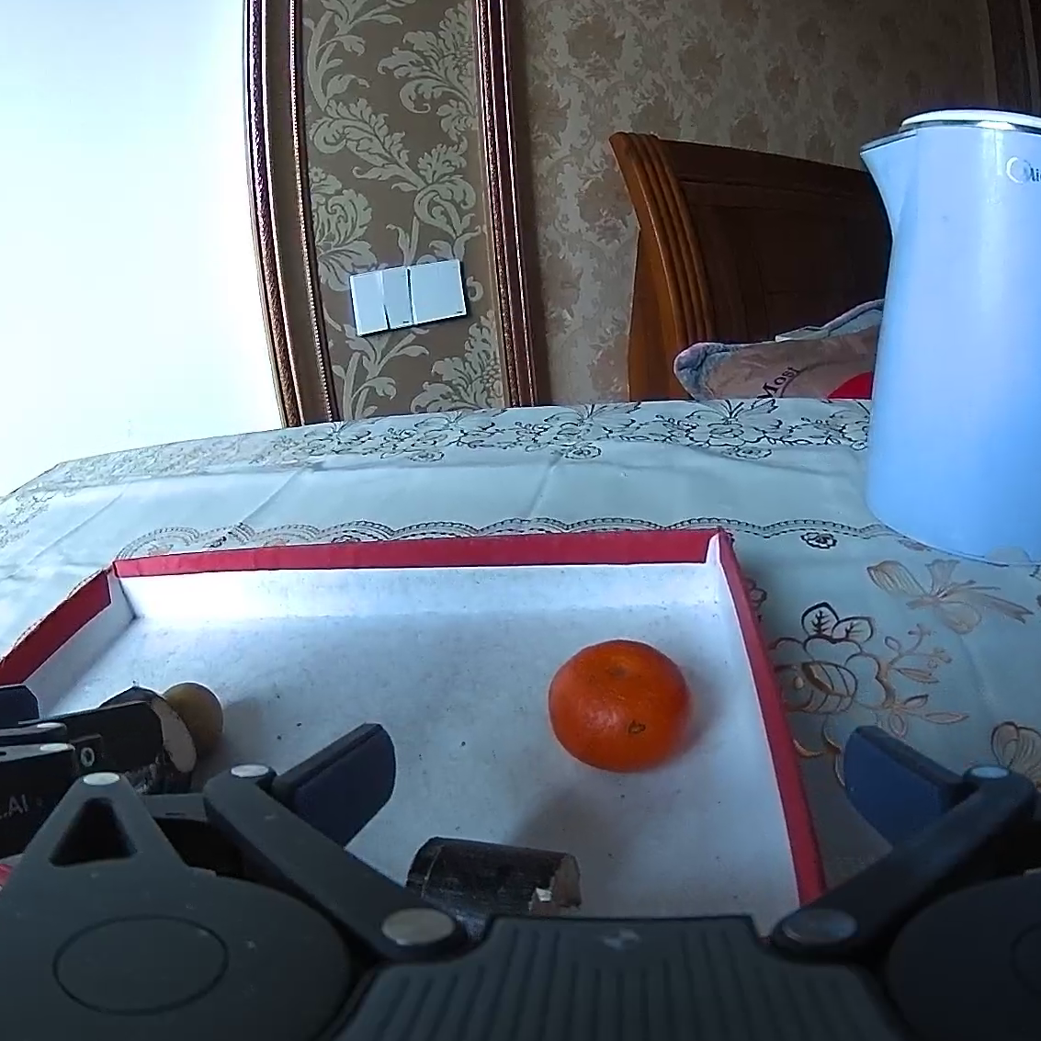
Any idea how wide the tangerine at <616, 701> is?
1.7 inches
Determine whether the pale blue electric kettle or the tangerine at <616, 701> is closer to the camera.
the tangerine
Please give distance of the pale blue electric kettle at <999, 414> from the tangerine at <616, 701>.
9.7 inches
